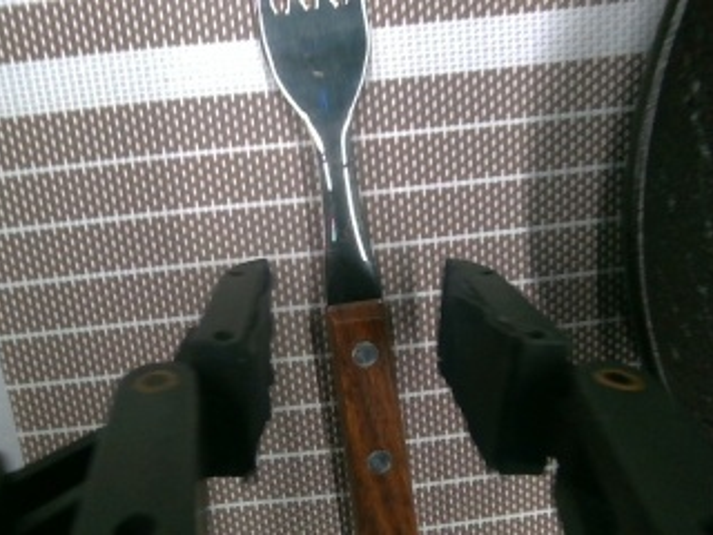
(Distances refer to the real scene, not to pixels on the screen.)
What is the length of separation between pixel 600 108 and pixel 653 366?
59 millimetres

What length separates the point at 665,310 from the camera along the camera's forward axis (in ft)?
0.359

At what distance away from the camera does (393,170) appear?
11.5 centimetres

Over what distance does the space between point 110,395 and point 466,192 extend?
0.101 metres

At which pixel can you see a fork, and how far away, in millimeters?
(348,257), 113 millimeters

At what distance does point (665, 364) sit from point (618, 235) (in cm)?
3.2

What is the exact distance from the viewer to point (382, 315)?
100 millimetres

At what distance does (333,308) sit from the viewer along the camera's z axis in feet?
0.367

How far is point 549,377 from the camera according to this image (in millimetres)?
72

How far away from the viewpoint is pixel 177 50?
10.2 cm

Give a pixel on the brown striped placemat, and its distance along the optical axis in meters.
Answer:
[121,201], 0.107 meters

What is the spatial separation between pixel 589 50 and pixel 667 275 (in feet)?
0.174

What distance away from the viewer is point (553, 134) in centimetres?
11.8

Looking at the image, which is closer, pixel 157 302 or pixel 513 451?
pixel 513 451

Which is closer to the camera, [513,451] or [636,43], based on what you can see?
[513,451]

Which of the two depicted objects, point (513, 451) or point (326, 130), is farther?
point (326, 130)

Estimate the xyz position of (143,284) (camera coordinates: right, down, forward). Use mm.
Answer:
(-51, 4, 111)

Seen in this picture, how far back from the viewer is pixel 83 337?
112 mm

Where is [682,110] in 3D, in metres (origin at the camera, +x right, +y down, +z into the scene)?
(0.064, -0.031, 0.101)
